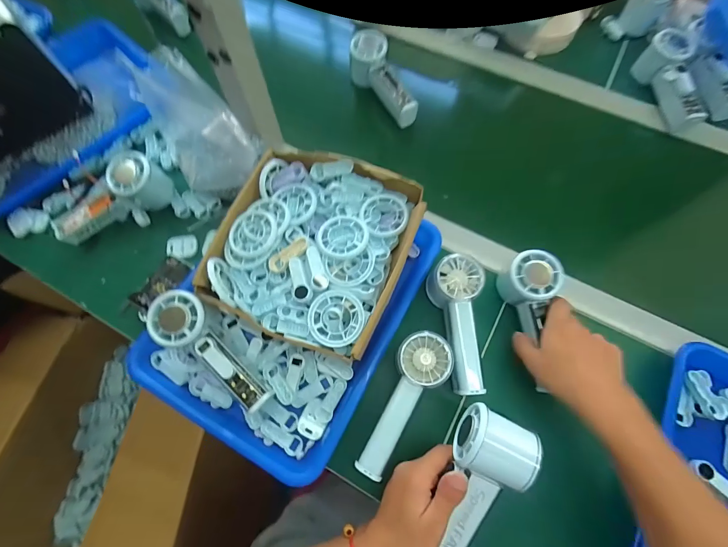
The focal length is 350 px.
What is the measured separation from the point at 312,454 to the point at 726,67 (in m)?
0.768

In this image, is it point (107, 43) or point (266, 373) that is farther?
point (107, 43)

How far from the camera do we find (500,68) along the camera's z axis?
61.5 cm

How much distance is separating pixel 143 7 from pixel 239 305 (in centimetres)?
63.7

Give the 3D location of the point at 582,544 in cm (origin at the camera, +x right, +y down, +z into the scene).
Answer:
(21.6, 26.8, 34.2)

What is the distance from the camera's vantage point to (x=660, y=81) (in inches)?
20.26

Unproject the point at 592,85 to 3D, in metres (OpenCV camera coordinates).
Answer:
(0.365, -0.299, 0.550)

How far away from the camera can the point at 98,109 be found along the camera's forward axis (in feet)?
1.767

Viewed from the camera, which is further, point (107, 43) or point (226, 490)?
point (107, 43)

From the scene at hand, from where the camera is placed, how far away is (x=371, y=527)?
1.049ft

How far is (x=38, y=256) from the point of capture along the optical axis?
1.575ft

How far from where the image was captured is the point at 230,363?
0.364 metres

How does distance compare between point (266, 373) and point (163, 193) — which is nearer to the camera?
point (266, 373)

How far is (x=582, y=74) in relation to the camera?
58.2 centimetres

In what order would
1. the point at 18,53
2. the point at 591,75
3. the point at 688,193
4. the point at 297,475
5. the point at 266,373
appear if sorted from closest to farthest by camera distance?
the point at 297,475 < the point at 266,373 < the point at 18,53 < the point at 591,75 < the point at 688,193

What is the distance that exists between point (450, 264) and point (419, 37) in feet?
1.498

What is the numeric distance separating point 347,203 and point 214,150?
0.189m

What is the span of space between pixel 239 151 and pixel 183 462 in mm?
554

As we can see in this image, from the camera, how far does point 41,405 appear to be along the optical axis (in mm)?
627

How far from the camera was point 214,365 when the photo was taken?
361 mm

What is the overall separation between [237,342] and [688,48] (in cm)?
74.3

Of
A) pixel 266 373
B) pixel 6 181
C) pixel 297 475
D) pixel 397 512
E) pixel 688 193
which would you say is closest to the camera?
pixel 397 512

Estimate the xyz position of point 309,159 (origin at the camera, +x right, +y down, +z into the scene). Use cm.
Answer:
(-6.6, -13.7, 41.7)
